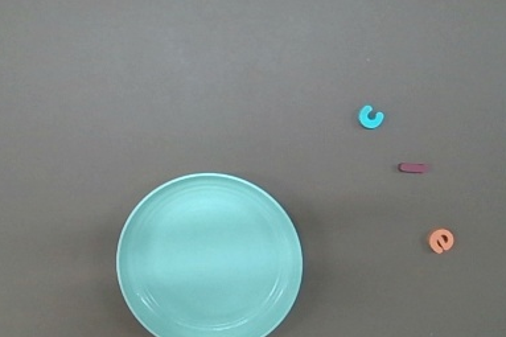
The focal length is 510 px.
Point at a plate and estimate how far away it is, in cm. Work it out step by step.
Pixel: (209, 251)
Endpoints: (144, 198), (274, 328)
Apparent size = √((274 - 144)² + (328 - 198)²) = 184 px
Physical size ≈ 19.7 cm
Depth = focal length × physical size / apparent size = 510 × 19.7 / 184 = 54.6 cm
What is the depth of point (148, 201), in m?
0.541
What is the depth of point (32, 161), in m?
0.564
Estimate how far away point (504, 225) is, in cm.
54.8
